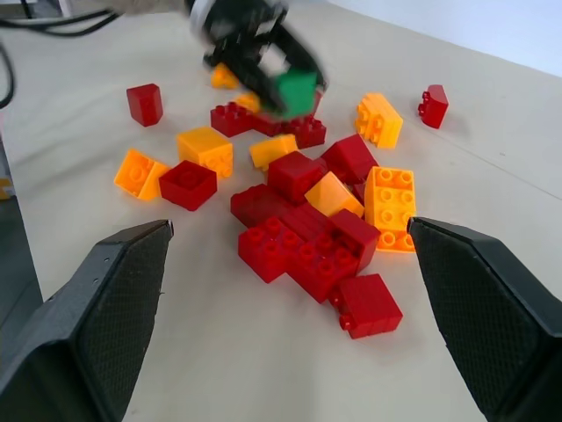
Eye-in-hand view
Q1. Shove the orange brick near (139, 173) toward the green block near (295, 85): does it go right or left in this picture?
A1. right

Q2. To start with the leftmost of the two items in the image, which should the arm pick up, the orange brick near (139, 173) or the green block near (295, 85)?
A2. the orange brick

